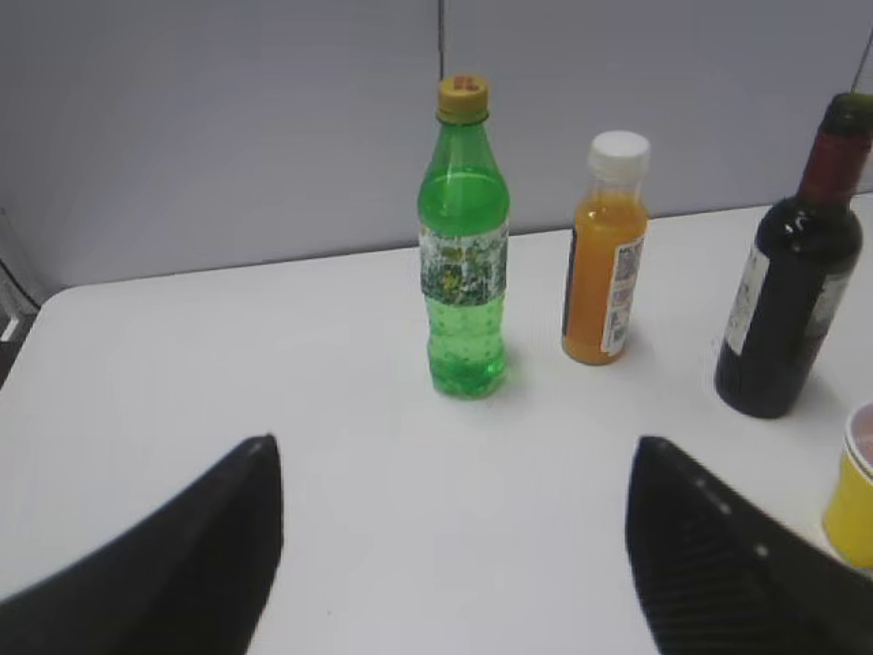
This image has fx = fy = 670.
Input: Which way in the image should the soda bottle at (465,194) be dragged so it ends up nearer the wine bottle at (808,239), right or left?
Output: Right.
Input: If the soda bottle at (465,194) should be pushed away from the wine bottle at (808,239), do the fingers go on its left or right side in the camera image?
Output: Right.
